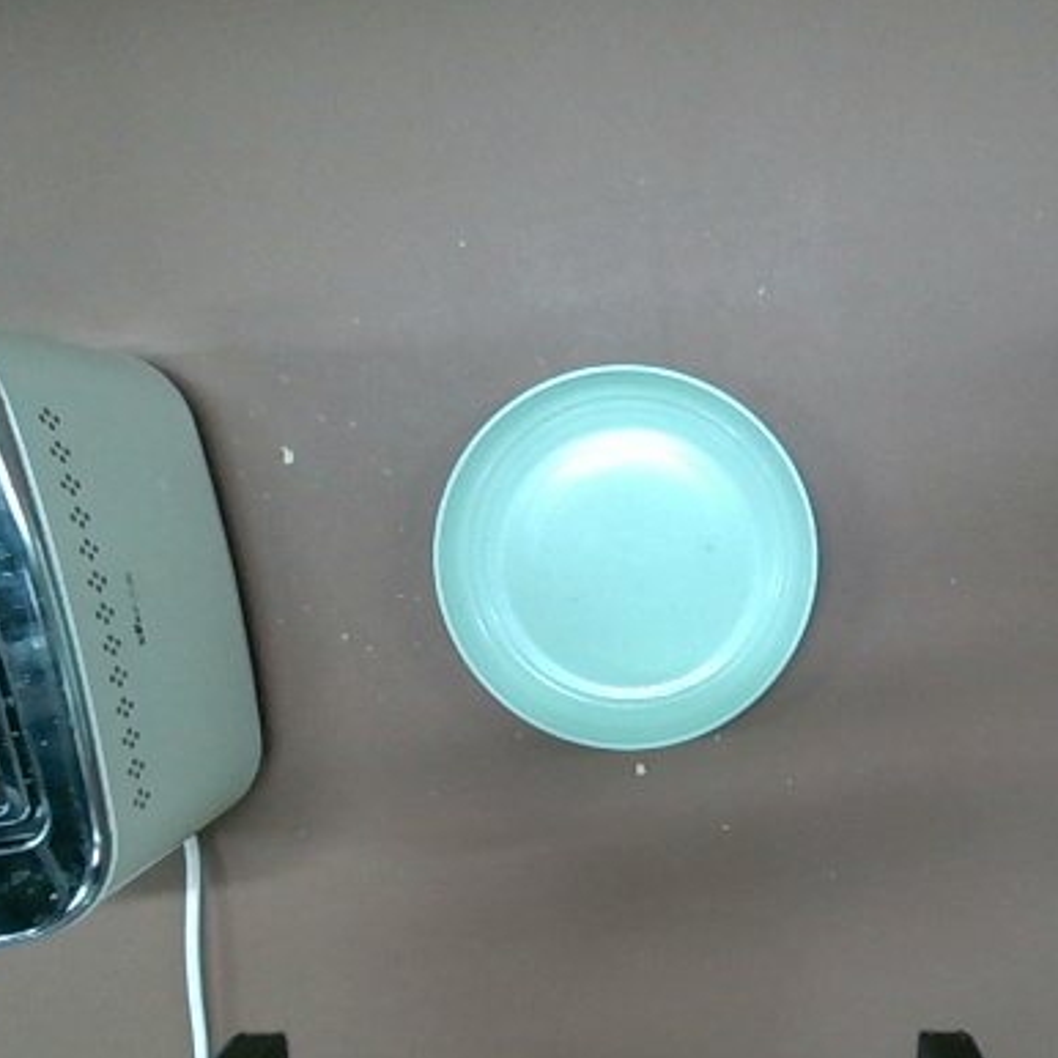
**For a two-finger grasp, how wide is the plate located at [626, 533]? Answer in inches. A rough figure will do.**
8 inches

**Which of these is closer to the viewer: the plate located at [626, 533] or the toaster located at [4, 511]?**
the toaster

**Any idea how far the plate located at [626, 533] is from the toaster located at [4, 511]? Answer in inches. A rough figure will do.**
11 inches

